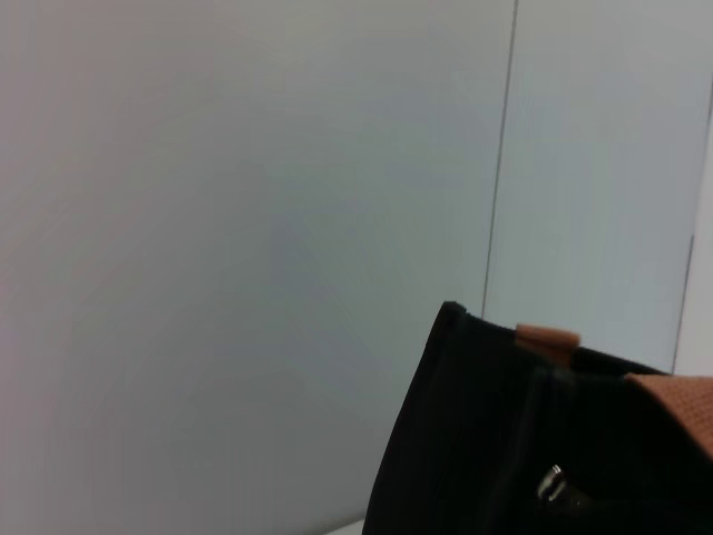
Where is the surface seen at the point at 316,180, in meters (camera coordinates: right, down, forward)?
(-0.020, -0.057, 0.422)

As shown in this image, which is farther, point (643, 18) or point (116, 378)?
point (643, 18)

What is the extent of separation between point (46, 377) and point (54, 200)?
0.282 feet

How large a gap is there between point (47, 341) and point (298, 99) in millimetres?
192

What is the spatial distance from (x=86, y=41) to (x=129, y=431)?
0.653ft

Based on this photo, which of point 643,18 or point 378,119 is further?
point 643,18

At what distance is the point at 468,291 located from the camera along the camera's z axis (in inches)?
21.55

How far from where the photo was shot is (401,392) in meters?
0.511

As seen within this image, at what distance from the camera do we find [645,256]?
763mm

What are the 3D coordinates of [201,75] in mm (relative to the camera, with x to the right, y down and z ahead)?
(-78, -103, 360)

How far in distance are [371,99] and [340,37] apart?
4.5cm

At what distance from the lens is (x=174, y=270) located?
1.208ft

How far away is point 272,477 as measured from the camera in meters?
0.439

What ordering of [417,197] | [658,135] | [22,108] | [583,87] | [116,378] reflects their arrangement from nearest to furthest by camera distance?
[22,108] → [116,378] → [417,197] → [583,87] → [658,135]

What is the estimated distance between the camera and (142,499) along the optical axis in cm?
37.9

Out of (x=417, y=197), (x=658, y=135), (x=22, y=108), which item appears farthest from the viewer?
(x=658, y=135)

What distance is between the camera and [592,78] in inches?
24.49

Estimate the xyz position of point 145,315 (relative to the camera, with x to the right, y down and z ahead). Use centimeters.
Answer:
(-10.8, 2.4, 36.2)

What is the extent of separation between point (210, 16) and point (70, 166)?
0.108 m

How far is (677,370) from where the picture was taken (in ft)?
2.817

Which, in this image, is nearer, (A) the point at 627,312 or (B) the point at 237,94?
(B) the point at 237,94

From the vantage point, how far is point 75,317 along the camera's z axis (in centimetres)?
33.6

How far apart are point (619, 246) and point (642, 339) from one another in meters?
0.143
